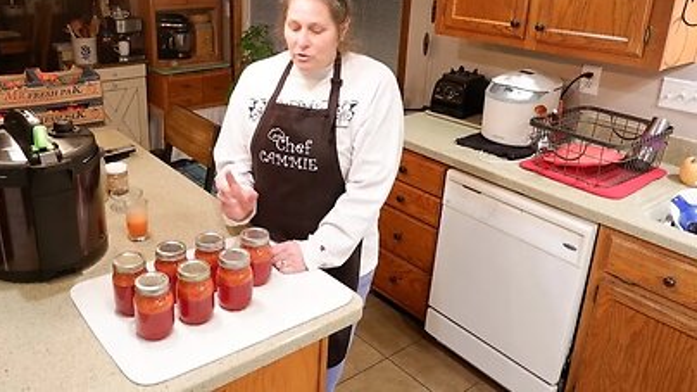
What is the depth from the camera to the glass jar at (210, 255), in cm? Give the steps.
Edges: (223, 236), (213, 281)
Real span across the view ≈ 9.5 cm
Span in pixels = √((223 - 213)² + (281 - 236)²) = 46 px
Focal length ≈ 600 px
Distance from the camera = focal length · real span / span in pixels = 600 · 9.5 / 46 = 123.9 cm
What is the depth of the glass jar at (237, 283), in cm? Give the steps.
Edges: (234, 247), (234, 311)
Real span across the view ≈ 12.2 cm
Span in pixels = 311 - 247 = 64 px
Distance from the camera = focal length · real span / span in pixels = 600 · 12.2 / 64 = 114.4 cm
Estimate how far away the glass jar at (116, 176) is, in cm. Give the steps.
Edges: (116, 161), (116, 195)
Real span across the view ≈ 10.0 cm
Span in pixels = 195 - 161 = 34 px
Distance from the camera = focal length · real span / span in pixels = 600 · 10.0 / 34 = 176.5 cm
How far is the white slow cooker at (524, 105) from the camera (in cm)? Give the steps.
Edges: (483, 107), (558, 107)
Real span across the view ≈ 28.7 cm
Span in pixels = 558 - 483 = 75 px
Distance from the camera = focal length · real span / span in pixels = 600 · 28.7 / 75 = 229.6 cm
